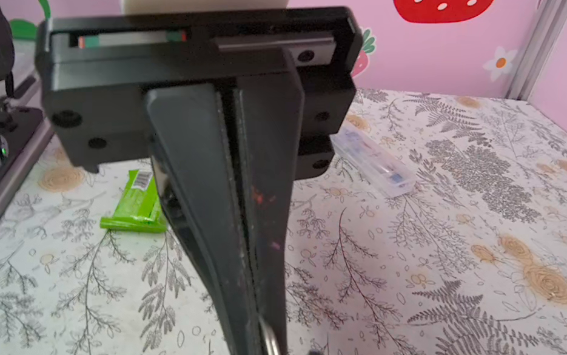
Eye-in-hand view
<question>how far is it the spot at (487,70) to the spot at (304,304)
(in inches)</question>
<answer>24.5in</answer>
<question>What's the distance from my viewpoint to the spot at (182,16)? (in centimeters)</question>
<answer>12.3cm</answer>
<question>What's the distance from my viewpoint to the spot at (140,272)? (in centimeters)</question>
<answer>31.7cm</answer>
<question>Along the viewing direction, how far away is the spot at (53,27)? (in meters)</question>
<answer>0.113m</answer>
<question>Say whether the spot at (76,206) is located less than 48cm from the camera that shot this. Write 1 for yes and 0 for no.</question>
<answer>1</answer>
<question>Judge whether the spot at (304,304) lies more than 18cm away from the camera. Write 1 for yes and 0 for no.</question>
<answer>1</answer>
